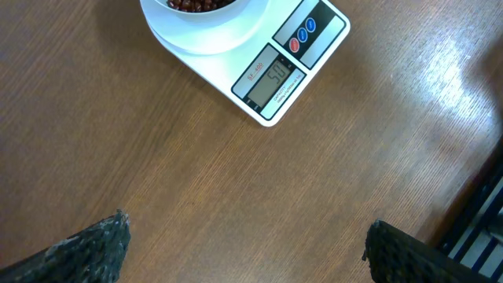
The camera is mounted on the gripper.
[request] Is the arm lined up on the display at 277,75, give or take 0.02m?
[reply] no
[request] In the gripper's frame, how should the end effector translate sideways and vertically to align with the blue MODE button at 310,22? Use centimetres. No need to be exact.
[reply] The sideways and vertical offset from the gripper's axis to the blue MODE button at 310,22 is 6cm to the right and 7cm up.
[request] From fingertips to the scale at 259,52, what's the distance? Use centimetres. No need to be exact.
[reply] 23cm, roughly.
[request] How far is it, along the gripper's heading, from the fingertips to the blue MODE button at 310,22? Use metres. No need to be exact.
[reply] That'd be 0.24m.
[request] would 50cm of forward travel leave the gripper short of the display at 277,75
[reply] no
